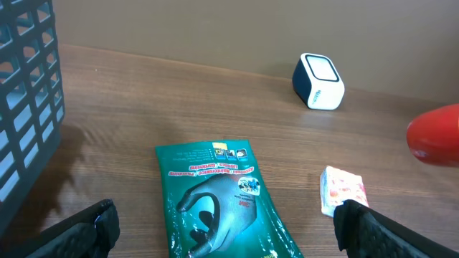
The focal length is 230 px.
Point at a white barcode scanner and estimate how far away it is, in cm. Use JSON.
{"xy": [318, 82], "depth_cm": 50.5}
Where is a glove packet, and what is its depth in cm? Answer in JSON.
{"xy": [224, 223], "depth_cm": 24.4}
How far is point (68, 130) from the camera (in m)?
0.329
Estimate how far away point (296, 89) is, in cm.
57.6
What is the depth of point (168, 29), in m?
0.542
